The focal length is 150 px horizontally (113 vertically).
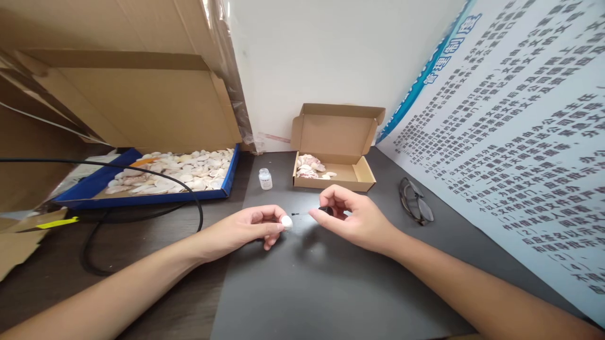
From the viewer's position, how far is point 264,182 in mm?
301

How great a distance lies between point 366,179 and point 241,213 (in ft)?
0.96

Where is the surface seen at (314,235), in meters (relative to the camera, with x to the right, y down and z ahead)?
(0.027, 0.147, 0.247)

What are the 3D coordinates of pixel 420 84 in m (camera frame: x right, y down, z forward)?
(0.285, -0.259, 0.346)

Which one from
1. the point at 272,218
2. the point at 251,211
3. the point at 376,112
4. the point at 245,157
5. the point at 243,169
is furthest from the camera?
the point at 245,157

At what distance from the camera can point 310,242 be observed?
9.30 inches

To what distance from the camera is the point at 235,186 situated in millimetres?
332

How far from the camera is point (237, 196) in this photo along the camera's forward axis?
31.4cm

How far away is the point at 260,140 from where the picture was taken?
0.40 meters

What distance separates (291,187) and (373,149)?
361mm

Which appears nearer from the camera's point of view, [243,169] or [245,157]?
[243,169]

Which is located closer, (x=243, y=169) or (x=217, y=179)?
(x=217, y=179)

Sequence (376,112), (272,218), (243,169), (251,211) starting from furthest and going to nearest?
(243,169)
(376,112)
(272,218)
(251,211)

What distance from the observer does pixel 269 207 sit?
0.754ft

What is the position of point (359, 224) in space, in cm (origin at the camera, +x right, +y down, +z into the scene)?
(7.1, 8.7, 17.2)

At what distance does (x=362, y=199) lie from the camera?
0.18m

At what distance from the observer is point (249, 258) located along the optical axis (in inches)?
8.42

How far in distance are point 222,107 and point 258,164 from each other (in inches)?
7.58

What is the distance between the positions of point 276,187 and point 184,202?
0.18 metres

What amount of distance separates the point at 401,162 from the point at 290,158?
0.31m

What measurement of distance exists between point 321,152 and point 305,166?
7.7cm

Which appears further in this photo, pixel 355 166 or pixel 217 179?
pixel 355 166

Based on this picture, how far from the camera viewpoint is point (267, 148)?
44.2 cm
